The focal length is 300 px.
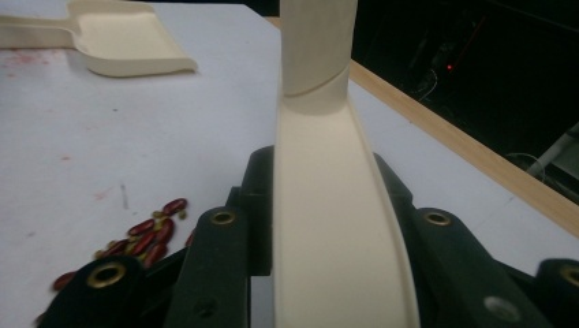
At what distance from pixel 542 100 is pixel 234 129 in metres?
1.59

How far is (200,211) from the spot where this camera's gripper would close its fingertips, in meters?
0.10

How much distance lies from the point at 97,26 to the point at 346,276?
1.361 feet

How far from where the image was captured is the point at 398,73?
1559 mm

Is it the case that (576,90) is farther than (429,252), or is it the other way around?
(576,90)

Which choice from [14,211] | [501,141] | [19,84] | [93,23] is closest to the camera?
[14,211]

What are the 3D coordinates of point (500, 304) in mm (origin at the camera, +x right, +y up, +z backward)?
(35, -23, -49)

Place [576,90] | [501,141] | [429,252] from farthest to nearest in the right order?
1. [501,141]
2. [576,90]
3. [429,252]

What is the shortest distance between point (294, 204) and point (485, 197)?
0.25 metres

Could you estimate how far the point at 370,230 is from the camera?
7.2 cm

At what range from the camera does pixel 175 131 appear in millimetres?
238

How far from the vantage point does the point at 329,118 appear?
0.10m

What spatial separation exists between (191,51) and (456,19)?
1772mm

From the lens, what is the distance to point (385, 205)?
7.6cm

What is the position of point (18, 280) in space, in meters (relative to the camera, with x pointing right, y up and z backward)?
(-0.124, -0.054, -0.136)

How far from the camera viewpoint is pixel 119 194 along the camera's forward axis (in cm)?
18.2

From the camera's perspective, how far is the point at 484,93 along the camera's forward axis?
154.6 centimetres

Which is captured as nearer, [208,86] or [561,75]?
[208,86]

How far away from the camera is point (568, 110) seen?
4.006ft

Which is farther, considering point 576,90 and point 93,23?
point 576,90

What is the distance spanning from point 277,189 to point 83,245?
0.13 metres

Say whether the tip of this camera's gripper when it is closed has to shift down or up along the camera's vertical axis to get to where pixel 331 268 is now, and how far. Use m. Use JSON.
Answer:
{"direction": "down", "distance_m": 0.017}

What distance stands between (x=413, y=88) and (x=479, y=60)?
0.35 m

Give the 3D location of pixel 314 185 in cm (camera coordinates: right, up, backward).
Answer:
(0.7, -0.6, -8.2)

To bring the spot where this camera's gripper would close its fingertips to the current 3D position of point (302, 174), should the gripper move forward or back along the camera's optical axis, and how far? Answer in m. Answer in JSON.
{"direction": "back", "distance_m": 0.028}

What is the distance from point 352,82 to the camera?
1.257 ft

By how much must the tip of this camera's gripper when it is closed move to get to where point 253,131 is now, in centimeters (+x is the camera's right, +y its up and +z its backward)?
(-4.0, 3.4, -14.7)
